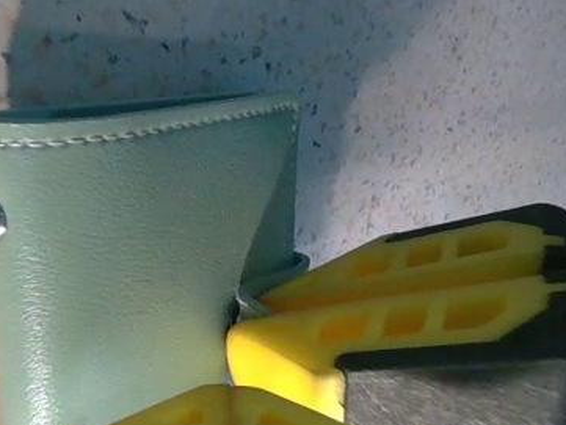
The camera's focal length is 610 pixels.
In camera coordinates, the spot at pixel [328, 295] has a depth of 13.3 cm.
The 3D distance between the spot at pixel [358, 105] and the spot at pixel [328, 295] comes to 7.5 cm.
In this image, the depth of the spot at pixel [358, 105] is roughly 18.7 cm.
